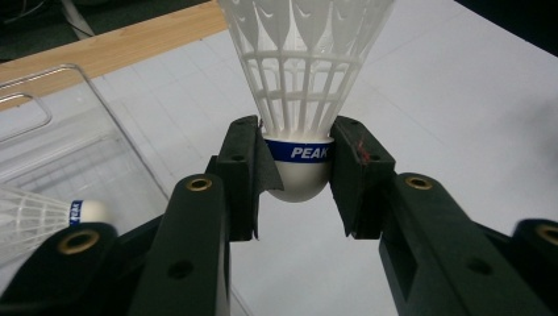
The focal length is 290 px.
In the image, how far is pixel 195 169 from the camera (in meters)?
0.253

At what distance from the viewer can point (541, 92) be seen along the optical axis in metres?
0.356

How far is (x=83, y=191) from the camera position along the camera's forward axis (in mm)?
232

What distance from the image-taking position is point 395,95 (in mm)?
333

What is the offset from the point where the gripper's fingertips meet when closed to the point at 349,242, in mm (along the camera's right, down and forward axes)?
(52, 73, 123)

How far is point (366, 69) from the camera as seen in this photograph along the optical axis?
35.2 cm

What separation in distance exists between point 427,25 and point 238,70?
0.295 m

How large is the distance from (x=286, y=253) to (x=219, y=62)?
8.99 inches

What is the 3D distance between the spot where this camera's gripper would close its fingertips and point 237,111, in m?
0.198

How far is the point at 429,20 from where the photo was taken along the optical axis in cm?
42.6

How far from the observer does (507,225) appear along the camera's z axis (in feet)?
0.833

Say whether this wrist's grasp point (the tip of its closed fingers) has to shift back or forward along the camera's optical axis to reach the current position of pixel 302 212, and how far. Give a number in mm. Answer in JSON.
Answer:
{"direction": "forward", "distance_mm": 133}

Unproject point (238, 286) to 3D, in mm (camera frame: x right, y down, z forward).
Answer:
(-29, 92, 204)

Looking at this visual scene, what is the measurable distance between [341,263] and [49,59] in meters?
0.394

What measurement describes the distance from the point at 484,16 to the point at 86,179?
1.983ft

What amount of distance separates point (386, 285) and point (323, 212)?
0.072 m

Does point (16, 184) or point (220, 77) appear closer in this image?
point (16, 184)

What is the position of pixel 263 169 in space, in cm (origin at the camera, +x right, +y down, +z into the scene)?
(-0.5, 0.4, 9.6)

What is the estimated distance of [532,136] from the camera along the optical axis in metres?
0.317

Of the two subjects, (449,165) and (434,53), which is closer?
(449,165)

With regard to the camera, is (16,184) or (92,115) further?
(92,115)

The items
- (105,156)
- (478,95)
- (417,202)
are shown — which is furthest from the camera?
(478,95)

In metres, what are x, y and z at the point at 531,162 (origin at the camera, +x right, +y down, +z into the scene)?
(0.263, 0.004, 0.296)

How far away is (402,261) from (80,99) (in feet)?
1.060

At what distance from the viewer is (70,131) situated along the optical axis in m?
0.262

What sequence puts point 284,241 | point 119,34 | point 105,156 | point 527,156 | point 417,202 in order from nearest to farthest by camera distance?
point 417,202 → point 284,241 → point 105,156 → point 527,156 → point 119,34

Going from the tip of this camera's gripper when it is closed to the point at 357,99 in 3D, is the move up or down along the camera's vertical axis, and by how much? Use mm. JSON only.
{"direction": "up", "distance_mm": 62}
